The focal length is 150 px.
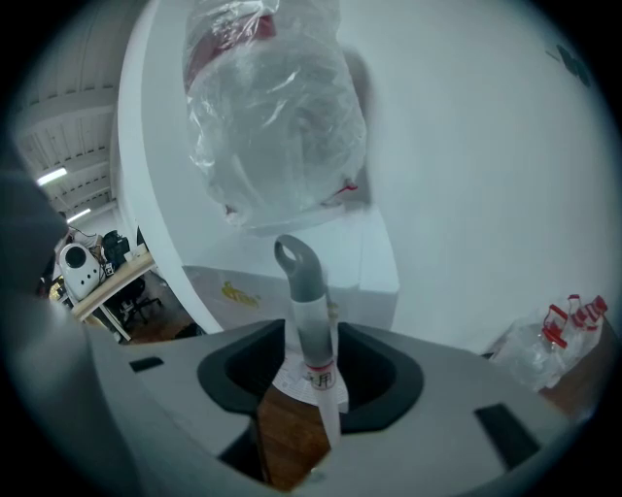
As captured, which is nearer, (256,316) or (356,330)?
(356,330)

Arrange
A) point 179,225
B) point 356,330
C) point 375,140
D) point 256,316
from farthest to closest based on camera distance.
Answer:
point 179,225 > point 375,140 > point 256,316 > point 356,330

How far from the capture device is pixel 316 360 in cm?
9.7

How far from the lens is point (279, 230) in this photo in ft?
0.565

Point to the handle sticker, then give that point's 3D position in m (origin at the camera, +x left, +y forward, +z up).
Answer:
[320,374], at (-0.008, 0.098, -0.104)

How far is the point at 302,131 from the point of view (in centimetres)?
11.5

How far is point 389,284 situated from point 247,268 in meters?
0.116

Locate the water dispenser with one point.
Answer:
(374, 261)

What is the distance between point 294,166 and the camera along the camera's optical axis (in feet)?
0.452

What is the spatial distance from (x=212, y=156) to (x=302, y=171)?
107 millimetres

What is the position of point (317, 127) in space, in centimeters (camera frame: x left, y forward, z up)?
(-0.6, 11.7, 11.5)

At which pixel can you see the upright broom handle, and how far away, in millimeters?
(303,291), 93 millimeters

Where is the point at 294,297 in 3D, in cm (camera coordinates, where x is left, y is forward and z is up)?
(1.1, 9.5, -3.4)

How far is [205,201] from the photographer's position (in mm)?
385

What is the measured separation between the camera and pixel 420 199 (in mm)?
278

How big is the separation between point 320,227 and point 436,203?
301 mm

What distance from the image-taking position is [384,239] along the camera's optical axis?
0.147 meters

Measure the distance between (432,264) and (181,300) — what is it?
105.2 centimetres

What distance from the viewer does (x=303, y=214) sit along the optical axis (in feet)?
0.603
